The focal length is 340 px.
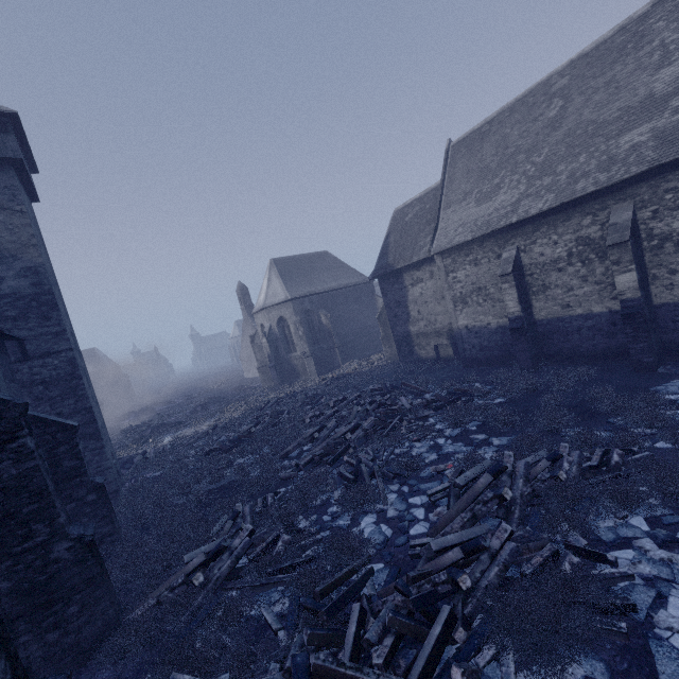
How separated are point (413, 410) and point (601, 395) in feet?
21.2

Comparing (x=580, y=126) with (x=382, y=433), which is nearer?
(x=382, y=433)

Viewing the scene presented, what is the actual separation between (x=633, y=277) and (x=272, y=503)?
1428 cm

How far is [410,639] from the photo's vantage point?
16.7 ft

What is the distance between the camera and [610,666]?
4.07 meters

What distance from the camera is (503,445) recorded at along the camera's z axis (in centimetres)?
981

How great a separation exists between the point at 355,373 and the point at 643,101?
1997 cm

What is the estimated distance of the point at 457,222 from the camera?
18672mm

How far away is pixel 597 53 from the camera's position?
566 inches

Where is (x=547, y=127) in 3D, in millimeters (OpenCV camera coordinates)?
(9499, -9644, 15469)

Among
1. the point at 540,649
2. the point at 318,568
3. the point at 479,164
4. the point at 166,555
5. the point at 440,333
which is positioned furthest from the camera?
the point at 440,333

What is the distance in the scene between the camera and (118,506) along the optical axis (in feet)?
40.9

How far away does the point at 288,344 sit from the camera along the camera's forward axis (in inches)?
1247

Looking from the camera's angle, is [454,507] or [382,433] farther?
[382,433]

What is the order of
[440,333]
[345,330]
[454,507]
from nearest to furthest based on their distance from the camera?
[454,507]
[440,333]
[345,330]

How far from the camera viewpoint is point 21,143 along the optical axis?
45.7ft

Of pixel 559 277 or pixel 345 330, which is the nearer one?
pixel 559 277

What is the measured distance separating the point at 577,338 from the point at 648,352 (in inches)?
115

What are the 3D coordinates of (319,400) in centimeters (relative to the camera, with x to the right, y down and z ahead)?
(-123, 381, 2120)

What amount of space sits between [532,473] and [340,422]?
8977 millimetres

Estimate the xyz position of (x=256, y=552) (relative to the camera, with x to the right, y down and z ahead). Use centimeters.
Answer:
(-185, 472, 753)

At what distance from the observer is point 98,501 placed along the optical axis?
9.99 metres

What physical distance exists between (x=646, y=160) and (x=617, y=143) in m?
1.76
